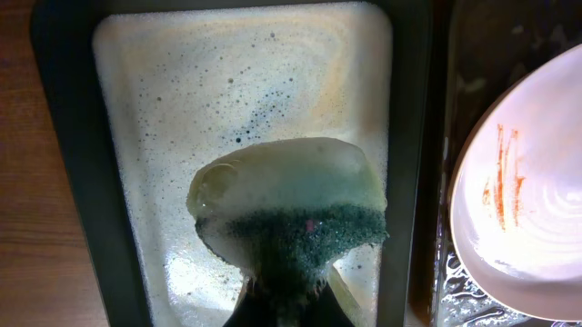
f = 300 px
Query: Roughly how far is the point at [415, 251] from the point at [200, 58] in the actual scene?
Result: ~19.4cm
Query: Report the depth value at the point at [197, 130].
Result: ~18.6cm
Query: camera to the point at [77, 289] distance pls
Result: ~23.3cm
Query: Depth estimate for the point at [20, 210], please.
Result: ~21.5cm
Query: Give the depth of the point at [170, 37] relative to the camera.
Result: ~17.1cm
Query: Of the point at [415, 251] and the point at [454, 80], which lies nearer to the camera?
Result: the point at [454, 80]
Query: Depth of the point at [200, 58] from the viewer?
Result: ~17.4cm
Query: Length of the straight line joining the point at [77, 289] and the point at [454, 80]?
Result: ~31.3cm
